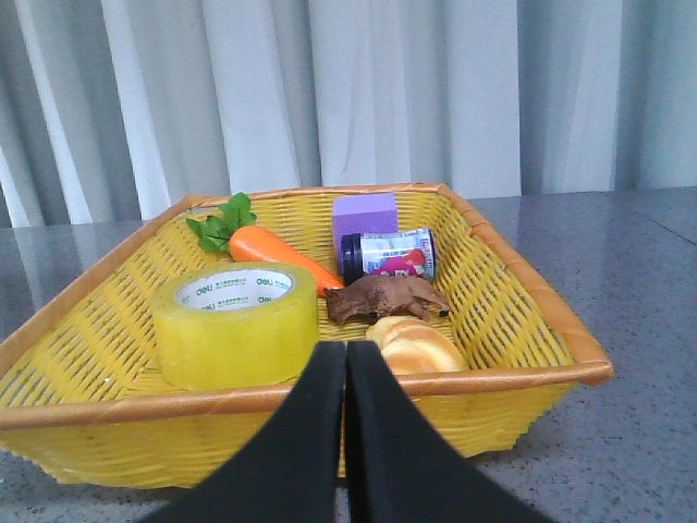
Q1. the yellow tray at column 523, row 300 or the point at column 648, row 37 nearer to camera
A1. yellow tray at column 523, row 300

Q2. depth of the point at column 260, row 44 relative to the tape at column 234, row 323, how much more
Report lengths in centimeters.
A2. 34.7

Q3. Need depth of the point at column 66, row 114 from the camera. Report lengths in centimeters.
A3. 70.5

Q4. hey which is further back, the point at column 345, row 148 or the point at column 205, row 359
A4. point at column 345, row 148

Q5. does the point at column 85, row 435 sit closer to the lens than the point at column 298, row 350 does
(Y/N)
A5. Y.

